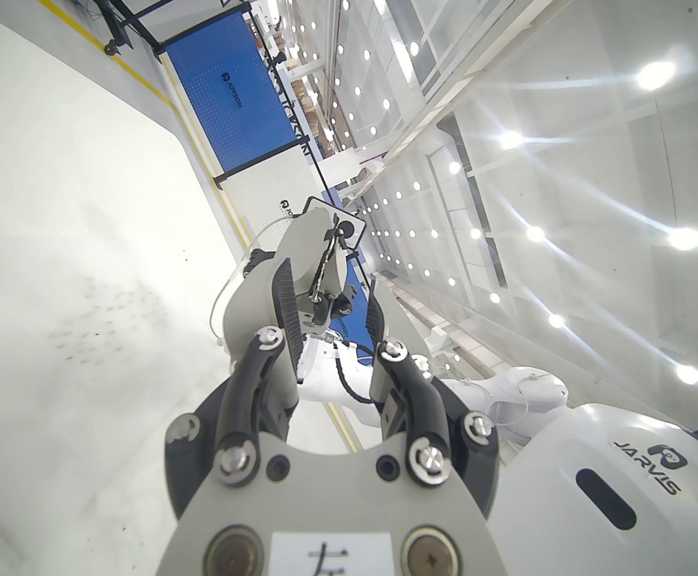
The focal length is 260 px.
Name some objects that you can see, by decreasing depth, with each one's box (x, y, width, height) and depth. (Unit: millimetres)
1. ceiling light: [548, 314, 17, 14], 6586 mm
2. ceiling light: [526, 226, 19, 16], 6387 mm
3. ceiling light: [499, 131, 23, 19], 6285 mm
4. white partition panel: [224, 146, 97, 104], 2998 mm
5. blue partition panel: [167, 12, 129, 160], 2606 mm

